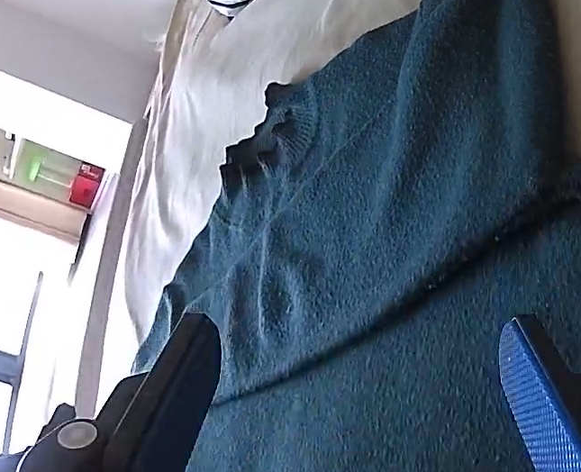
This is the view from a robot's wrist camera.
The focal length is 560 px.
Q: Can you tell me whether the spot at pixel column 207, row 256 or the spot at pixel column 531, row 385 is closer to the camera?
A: the spot at pixel column 531, row 385
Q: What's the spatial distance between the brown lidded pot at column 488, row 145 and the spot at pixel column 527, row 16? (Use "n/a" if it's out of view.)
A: n/a
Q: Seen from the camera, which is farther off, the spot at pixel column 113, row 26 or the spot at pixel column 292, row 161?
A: the spot at pixel column 113, row 26
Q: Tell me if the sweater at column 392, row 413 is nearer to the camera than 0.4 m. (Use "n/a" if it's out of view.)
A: yes
